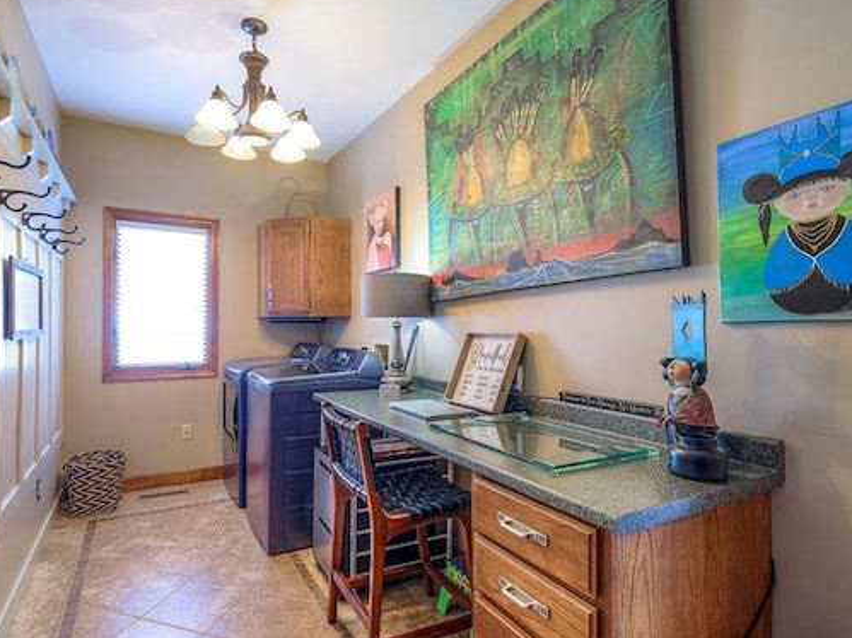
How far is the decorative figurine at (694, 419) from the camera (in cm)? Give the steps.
Opposite edges: (675, 357), (702, 481)
Actual size: about 31.0 cm
Size in pixels = sqrt((702 - 675)^2 + (481 - 357)^2) = 127 px
Focal length: about 460 px
Depth = focal length * actual size / size in pixels = 460 * 31.0 / 127 = 112.3 cm
